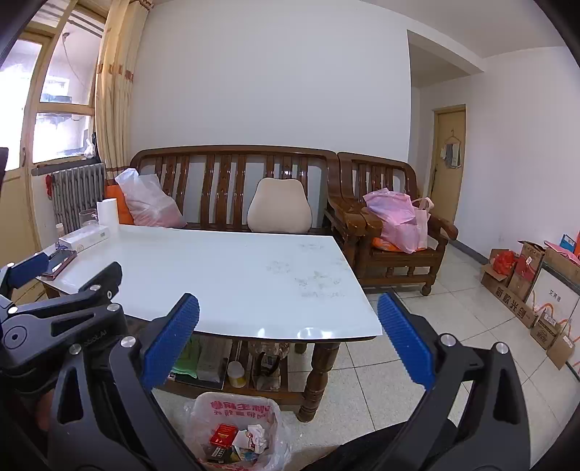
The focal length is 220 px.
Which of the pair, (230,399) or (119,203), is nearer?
(230,399)

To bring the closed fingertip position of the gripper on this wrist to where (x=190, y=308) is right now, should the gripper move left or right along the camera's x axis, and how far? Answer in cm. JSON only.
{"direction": "left", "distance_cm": 5.2}

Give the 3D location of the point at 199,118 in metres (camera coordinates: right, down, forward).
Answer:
(-0.691, -0.873, 1.443)

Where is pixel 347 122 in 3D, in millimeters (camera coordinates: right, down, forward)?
(440, -847, 1524)

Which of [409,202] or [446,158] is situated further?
[446,158]

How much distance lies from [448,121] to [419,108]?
2.396ft

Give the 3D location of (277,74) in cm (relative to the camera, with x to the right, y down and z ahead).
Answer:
(-9.5, -119.6, 137.3)

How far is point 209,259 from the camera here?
0.551 meters

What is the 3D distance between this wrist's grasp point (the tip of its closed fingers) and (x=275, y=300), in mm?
302

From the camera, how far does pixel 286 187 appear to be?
58.34 inches

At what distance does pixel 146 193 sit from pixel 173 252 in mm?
831

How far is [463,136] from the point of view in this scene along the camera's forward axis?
202.6 centimetres

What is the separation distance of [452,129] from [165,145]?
340.9 centimetres

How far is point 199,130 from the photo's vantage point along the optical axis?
1.477 meters

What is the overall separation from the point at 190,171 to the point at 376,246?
1.402 meters

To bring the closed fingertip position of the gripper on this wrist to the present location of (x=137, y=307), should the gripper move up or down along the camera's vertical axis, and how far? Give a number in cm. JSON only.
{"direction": "down", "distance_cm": 10.5}

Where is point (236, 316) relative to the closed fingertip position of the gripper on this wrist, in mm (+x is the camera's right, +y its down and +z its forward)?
(-92, 108, 231)

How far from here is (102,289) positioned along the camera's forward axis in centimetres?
9.4

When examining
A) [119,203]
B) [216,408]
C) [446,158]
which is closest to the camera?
[216,408]

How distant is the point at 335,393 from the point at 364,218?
81.3 centimetres

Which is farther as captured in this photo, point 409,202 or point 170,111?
point 170,111

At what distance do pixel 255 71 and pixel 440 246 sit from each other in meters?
1.792

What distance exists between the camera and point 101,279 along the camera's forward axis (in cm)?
9.9

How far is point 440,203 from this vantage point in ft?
8.782

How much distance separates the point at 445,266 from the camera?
5.731 ft

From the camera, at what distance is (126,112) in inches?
49.42

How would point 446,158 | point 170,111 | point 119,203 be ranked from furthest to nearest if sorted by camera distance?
point 446,158 > point 170,111 > point 119,203
